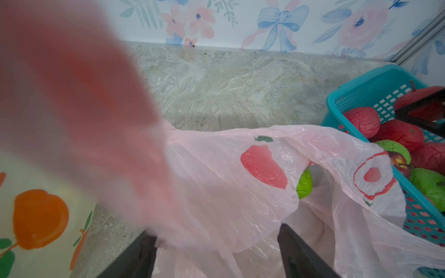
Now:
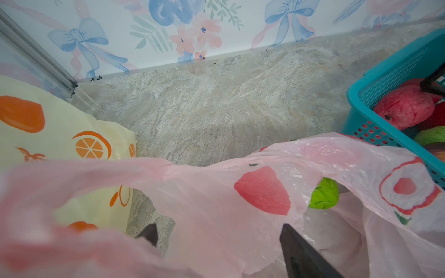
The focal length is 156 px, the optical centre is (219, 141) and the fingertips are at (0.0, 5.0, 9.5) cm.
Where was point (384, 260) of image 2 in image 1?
[346, 241]
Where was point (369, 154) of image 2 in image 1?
[351, 144]
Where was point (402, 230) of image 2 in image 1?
[366, 212]
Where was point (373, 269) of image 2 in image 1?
[338, 248]
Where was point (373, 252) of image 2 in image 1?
[339, 235]
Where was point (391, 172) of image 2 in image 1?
[365, 161]
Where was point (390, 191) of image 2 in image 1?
[361, 178]
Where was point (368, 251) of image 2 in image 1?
[335, 234]
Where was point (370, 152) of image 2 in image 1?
[352, 142]
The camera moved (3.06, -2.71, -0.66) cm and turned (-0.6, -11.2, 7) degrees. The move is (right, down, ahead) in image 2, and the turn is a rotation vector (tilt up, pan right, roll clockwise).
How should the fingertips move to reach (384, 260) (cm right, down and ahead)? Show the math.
Match in image 1: (346, 241)
Lens distortion: small
With the camera's turn undone = (346, 241) rotated by (0.6, 11.2, -7) degrees = (421, 239)
Shift in x = 421 - 384 = 37 px
Pixels from centre = 421 - 219 = 202 px
Depth = (focal length * move right - pixels from centre * move ahead) / shift = (156 * 3.06 - 202 * (-0.66)) / 37 = (477.36 - (-133.32)) / 37 = 610.68 / 37 = 16.5 cm
Right of the camera: about 17.5 cm
Down from the camera: about 11.9 cm
From the fingertips = (right, down, depth) - fingertips = (17.5, 11.9, 16.5) - (0.0, 5.0, 9.5) = (17.5, 6.9, 7.0) cm
Between the fingers? no
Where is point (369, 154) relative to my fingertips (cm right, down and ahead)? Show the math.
Match in image 1: (351, 144)
Lens distortion: small
With the camera's turn undone = (351, 144) rotated by (0.6, 11.2, -7) degrees = (414, 121)
Shift in x = 414 - 369 = 45 px
Pixels from centre = 414 - 219 = 195 px
Depth = (focal length * move right - pixels from centre * move ahead) / shift = (156 * 3.06 - 195 * (-0.66)) / 45 = (477.36 - (-128.7)) / 45 = 606.06 / 45 = 13.5 cm
Right of the camera: about 13.1 cm
Down from the camera: about 1.0 cm
From the fingertips = (right, down, depth) - fingertips = (13.1, 1.0, 13.5) - (0.0, 5.0, 9.5) = (13.1, -4.0, 4.0) cm
Between the fingers? no
